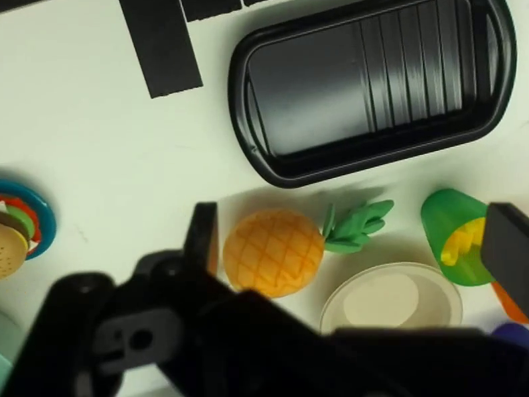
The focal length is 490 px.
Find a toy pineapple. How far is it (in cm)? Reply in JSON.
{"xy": [274, 245], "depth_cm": 45.9}
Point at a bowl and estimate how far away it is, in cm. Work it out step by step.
Position in the image: (400, 296)
Edge pixels: (327, 299), (458, 292)
Size in the image = √((458 - 327)² + (299 - 292)²) = 131 px
Actual size ≈ 14.7 cm
Distance = focal length × actual size / size in the image = 490 × 14.7 / 131 = 55.0 cm
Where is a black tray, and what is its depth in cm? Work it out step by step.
Position in the image: (370, 82)
Edge pixels: (232, 121), (515, 44)
Size in the image = √((515 - 232)² + (121 - 44)²) = 293 px
Actual size ≈ 26.1 cm
Distance = focal length × actual size / size in the image = 490 × 26.1 / 293 = 43.6 cm
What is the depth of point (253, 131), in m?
0.456
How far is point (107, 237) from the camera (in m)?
0.519
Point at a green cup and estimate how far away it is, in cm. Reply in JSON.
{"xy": [450, 208], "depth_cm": 48.3}
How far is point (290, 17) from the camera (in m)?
0.443
